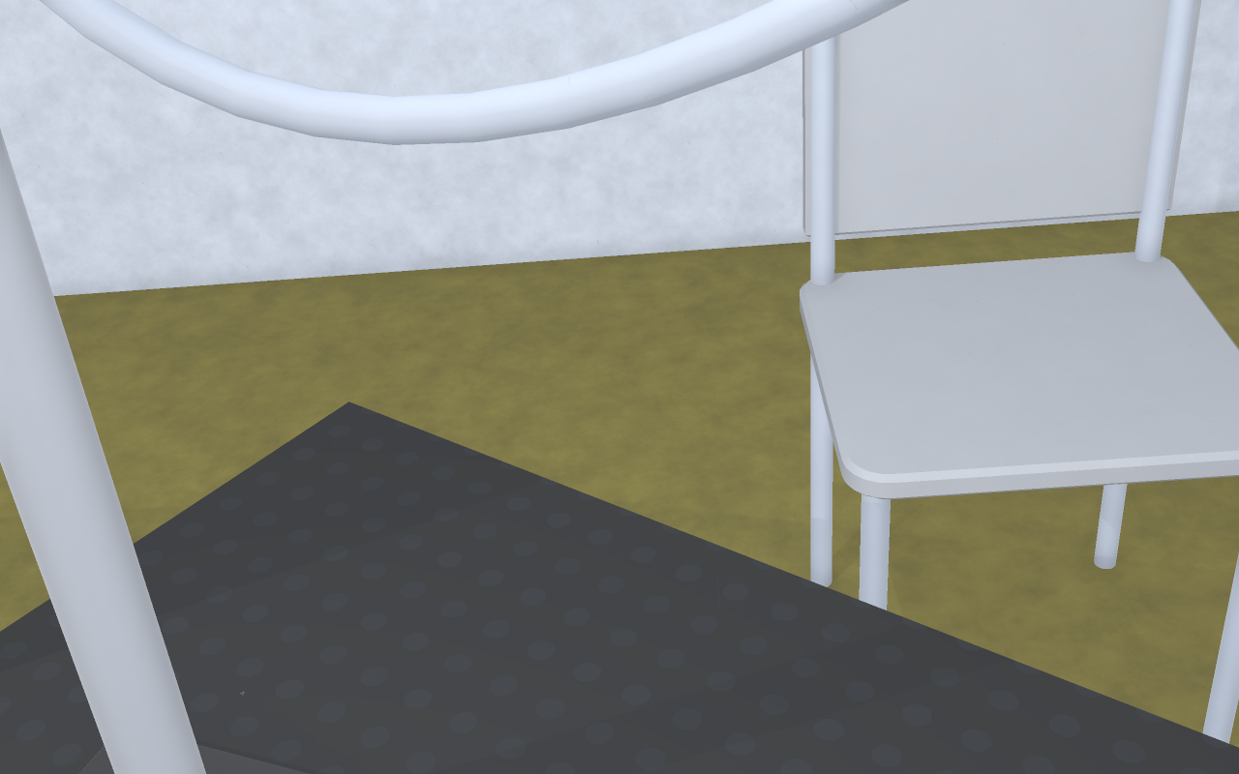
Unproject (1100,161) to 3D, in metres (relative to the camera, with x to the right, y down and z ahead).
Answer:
(0.541, -0.254, 1.622)

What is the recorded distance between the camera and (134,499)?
2219mm

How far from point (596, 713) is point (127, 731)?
18.6 centimetres

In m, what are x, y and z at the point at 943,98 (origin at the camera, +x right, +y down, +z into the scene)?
(0.355, -0.317, 1.579)

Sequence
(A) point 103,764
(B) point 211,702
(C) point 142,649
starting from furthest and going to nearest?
(B) point 211,702 > (A) point 103,764 > (C) point 142,649

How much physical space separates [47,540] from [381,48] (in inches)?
89.17

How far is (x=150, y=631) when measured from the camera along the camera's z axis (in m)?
0.451

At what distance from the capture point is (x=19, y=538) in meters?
2.155

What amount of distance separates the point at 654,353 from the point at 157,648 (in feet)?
6.686

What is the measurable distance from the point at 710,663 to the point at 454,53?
7.015 ft

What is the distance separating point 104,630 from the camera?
43.7 centimetres

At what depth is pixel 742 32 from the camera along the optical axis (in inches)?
10.60

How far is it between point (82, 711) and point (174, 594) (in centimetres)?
7.4

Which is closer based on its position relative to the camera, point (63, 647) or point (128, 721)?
point (128, 721)

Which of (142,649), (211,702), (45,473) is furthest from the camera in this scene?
(211,702)

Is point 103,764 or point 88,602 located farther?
point 103,764

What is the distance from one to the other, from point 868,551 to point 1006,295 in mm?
395

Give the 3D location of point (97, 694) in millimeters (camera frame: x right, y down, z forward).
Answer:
(-164, 96, 451)

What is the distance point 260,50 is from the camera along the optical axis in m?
2.571

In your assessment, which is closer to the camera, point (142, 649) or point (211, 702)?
point (142, 649)

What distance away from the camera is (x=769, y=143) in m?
2.682

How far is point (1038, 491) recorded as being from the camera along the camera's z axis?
2.076 meters

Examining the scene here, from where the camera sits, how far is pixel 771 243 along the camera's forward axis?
2792 millimetres
